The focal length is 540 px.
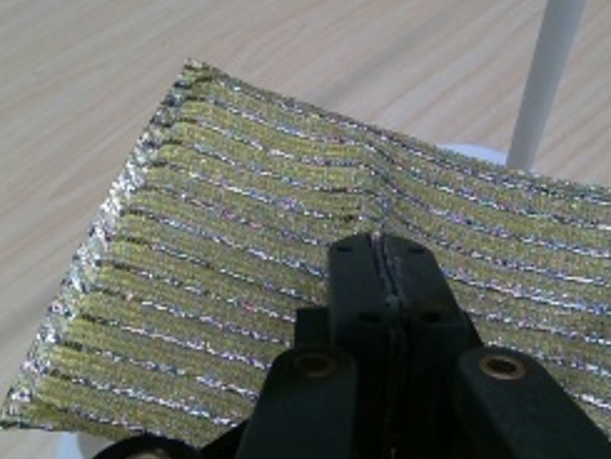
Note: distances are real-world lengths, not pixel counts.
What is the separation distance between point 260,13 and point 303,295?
17.9cm

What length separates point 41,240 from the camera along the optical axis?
0.701 feet

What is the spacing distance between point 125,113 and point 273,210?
0.436 ft

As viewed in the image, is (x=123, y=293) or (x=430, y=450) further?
(x=123, y=293)

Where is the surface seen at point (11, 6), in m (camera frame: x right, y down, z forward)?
(-0.152, -0.116, 0.292)

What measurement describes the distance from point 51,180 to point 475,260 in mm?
177

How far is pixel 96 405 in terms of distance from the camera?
108 mm

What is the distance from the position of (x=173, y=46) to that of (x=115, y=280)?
0.167 m

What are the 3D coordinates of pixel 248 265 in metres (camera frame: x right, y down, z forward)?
(-0.013, 0.009, 0.128)

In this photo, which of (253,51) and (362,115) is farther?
(253,51)

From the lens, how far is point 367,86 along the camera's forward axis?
0.228 m

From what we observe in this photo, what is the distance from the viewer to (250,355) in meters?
0.117

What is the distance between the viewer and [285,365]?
73 mm

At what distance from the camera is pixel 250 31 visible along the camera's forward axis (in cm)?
25.6

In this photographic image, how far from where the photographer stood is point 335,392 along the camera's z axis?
68 millimetres

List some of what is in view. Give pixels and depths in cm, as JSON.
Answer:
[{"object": "gold-striped scouring cloth", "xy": [300, 255], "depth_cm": 13.1}]

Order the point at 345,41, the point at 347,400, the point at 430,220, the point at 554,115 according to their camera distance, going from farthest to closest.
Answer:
the point at 345,41 → the point at 554,115 → the point at 430,220 → the point at 347,400

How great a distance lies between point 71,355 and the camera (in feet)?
0.370
